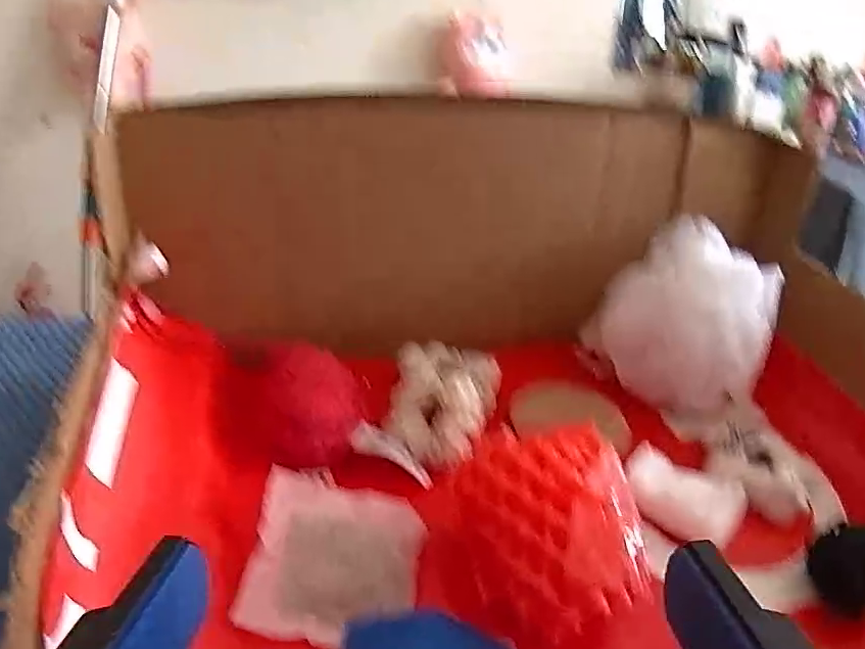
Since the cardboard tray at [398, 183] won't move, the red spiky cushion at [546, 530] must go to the left in the image to meet it.
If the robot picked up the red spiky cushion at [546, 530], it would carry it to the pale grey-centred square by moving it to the left in the frame.
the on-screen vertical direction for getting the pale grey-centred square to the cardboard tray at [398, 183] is up
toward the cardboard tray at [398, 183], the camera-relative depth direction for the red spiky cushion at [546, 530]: farther
